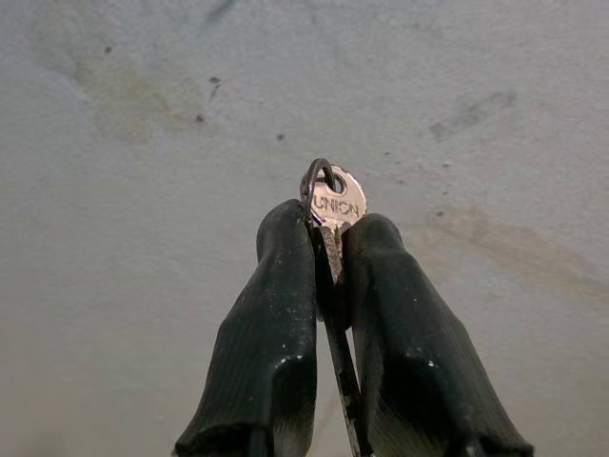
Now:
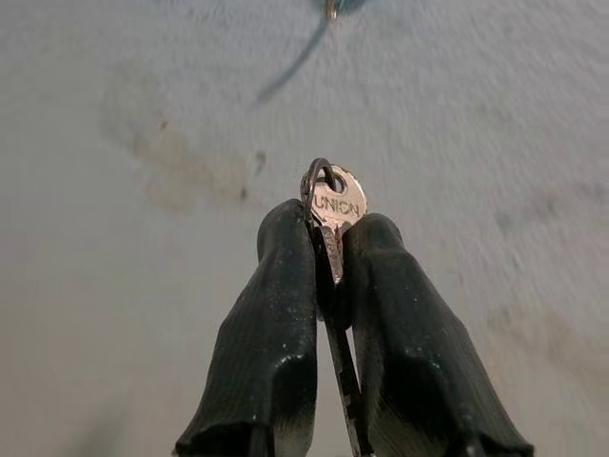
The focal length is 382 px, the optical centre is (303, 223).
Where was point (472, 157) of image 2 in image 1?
[409, 72]
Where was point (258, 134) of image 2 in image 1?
[209, 57]
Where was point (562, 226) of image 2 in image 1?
[482, 130]
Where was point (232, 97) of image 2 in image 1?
[180, 18]
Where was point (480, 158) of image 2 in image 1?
[415, 73]
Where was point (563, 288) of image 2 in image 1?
[483, 183]
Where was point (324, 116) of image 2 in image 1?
[274, 37]
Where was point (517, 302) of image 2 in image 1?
[447, 199]
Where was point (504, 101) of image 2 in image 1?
[435, 18]
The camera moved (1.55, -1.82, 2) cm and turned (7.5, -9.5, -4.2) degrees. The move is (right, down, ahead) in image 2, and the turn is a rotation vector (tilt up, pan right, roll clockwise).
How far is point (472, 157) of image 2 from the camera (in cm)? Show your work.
Match in image 1: (409, 72)
Lens distortion: small
Corrected for the turn = (409, 72) rotated by (-7.5, 9.5, 4.2) degrees = (485, 130)
Shift in y = 130 - 157 = -27 px
Pixels from centre = 130 - 223 = -93 px
Depth = (focal length · move down - pixels from centre · move ahead) / shift = (382 · (-1.82) - (-93) · 2) / (-27) = (-695.24 - (-186)) / (-27) = -509.24 / (-27) = 18.9 cm
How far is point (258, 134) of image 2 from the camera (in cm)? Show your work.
Match in image 1: (209, 57)
Lens distortion: small
Corrected for the turn = (209, 57) rotated by (-7.5, 9.5, 4.2) degrees = (287, 113)
Shift in x = 287 - 258 = 29 px
Pixels from centre = 287 - 303 = -16 px
Depth = (focal length · move right - pixels from centre · move ahead) / shift = (382 · 1.55 - (-16) · 2) / 29 = (592.1 - (-32)) / 29 = 624.1 / 29 = 21.5 cm
